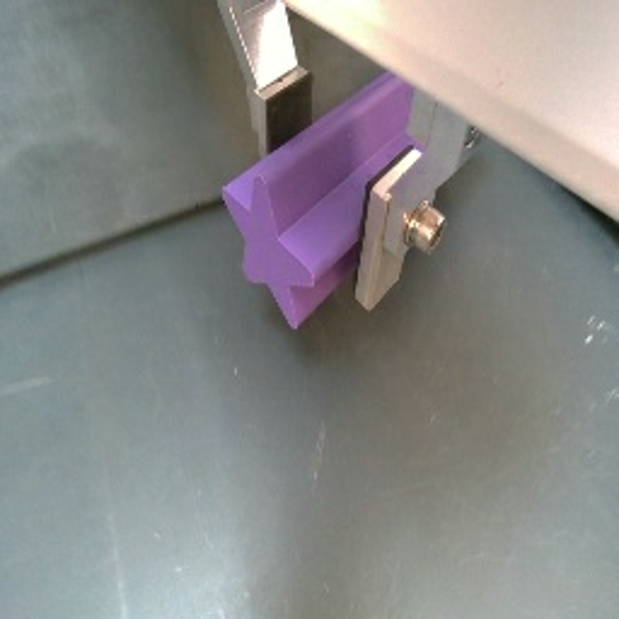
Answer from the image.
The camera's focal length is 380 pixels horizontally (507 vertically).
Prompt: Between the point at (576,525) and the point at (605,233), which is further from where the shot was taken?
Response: point at (605,233)

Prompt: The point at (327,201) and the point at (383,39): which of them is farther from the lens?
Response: point at (327,201)

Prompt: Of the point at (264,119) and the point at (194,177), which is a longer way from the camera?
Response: point at (194,177)

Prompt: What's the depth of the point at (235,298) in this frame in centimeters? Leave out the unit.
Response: 17.2

